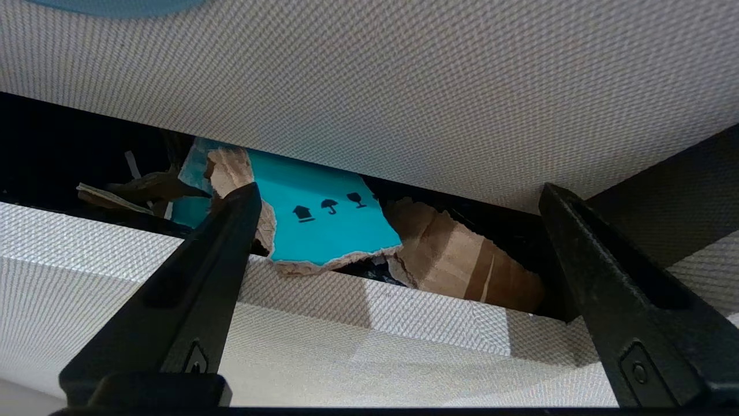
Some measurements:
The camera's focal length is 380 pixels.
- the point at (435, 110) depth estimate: 12.0 centimetres.
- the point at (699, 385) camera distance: 6.5 centimetres.
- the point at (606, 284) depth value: 8.9 centimetres.
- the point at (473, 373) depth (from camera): 14.5 centimetres.
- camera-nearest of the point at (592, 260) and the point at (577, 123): The point at (592, 260).
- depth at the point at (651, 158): 12.5 centimetres.
